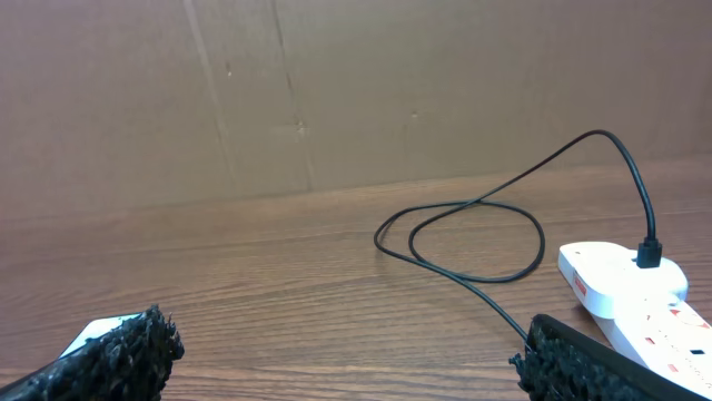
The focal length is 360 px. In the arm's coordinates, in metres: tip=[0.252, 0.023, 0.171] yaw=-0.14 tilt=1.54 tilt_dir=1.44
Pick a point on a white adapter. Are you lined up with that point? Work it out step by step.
White adapter: at (656, 330)
Going straight down, the gripper lands: below the image
Gap right in the image ≈ 0.195 m
Gap up in the image ≈ 0.120 m
Image right, in the arm's axes = (cos(yaw), sin(yaw)) = (cos(-0.14), sin(-0.14)) = (0.990, -0.140)
Image up, in the arm's axes = (-sin(yaw), cos(yaw)) = (0.140, 0.990)
Move = gap right × image right + gap up × image up = 0.195 × (0.990, -0.140) + 0.120 × (0.140, 0.990) = (0.210, 0.091) m
New position = tip + move = (0.252, 0.023) + (0.210, 0.091) = (0.462, 0.114) m
Length of the move = √(0.210² + 0.091²) = 0.229 m
Lined up (within 0.02 m)? 0.229 ≥ 0.02, so no
